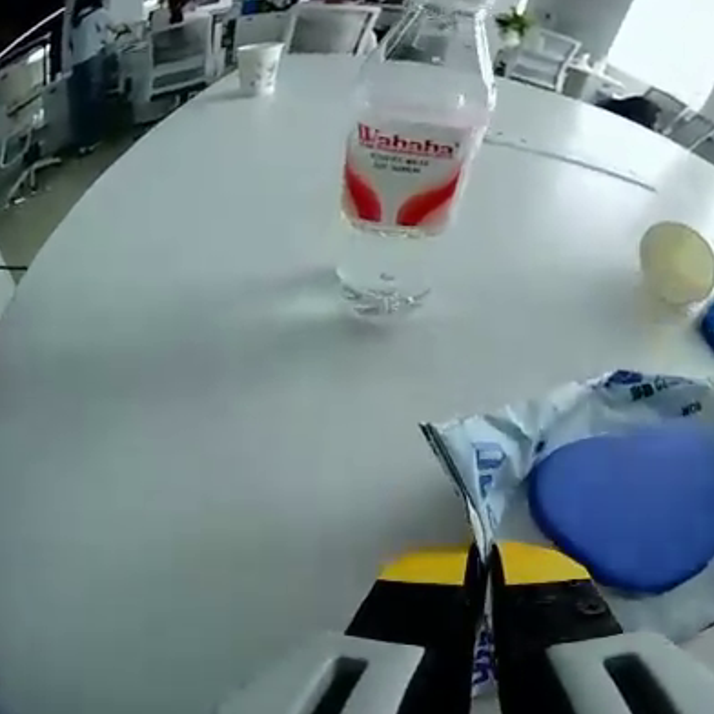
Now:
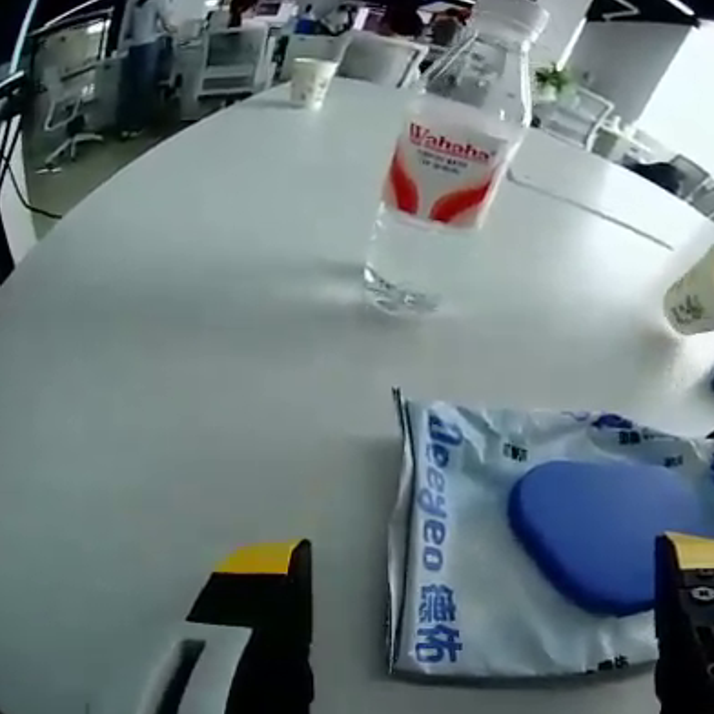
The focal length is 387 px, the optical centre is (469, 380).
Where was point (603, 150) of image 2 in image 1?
[574, 89]
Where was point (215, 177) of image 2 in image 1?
[174, 195]
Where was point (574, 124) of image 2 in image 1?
[541, 65]
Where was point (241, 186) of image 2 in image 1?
[201, 200]
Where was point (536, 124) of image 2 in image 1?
[501, 76]
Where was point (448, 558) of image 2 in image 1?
hidden
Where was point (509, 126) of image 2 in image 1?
[471, 110]
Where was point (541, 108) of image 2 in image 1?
[505, 53]
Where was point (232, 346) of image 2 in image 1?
[220, 386]
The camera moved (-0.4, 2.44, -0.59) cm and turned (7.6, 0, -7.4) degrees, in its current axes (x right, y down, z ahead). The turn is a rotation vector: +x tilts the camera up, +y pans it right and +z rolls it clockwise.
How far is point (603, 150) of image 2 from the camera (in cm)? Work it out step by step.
In image 1: (574, 89)
Lens distortion: too large to triangulate
Depth ≈ 268.1 cm
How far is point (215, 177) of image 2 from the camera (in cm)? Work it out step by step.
In image 1: (174, 195)
Lens distortion: too large to triangulate
Depth ≈ 25.4 cm
